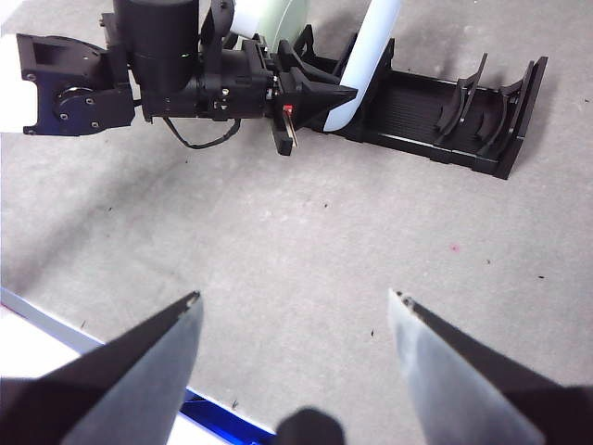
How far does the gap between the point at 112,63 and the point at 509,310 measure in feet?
1.428

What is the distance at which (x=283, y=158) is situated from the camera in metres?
0.563

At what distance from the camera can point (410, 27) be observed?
0.625m

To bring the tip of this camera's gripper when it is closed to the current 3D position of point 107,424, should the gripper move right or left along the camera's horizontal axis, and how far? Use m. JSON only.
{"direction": "left", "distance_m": 0.035}

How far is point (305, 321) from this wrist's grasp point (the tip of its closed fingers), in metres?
0.341

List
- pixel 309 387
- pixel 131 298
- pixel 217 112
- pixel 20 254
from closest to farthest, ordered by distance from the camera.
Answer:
pixel 217 112
pixel 309 387
pixel 131 298
pixel 20 254

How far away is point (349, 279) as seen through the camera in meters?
0.474

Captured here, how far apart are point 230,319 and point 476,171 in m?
0.340

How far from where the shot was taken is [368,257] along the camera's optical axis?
482 mm

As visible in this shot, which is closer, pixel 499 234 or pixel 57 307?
pixel 499 234

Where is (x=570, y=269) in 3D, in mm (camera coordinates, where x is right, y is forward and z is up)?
(277, 437, -50)

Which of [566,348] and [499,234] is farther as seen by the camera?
[499,234]

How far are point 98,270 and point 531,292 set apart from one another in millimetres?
509

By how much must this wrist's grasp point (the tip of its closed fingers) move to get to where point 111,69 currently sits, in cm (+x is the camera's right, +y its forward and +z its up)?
(-15.7, 20.9, 15.0)

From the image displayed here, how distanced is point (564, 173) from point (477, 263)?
0.152 m

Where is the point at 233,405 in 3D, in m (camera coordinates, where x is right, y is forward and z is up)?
(-0.074, 0.438, -0.193)

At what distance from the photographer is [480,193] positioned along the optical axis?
0.491m

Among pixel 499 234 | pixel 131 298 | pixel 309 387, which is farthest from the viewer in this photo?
pixel 131 298

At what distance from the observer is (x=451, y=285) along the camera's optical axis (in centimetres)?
45.1

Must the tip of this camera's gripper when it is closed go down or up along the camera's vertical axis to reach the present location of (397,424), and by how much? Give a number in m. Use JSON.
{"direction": "down", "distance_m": 0.170}

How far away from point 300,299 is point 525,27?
489 millimetres

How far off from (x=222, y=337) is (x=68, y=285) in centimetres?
22.6

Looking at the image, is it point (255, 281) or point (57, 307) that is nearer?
point (255, 281)

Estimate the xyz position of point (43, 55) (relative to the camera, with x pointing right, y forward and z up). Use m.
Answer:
(-0.200, 0.320, 0.127)

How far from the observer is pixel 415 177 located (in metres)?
0.516

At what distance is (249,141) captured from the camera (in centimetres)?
58.5

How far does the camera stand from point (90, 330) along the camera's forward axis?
50.5 cm
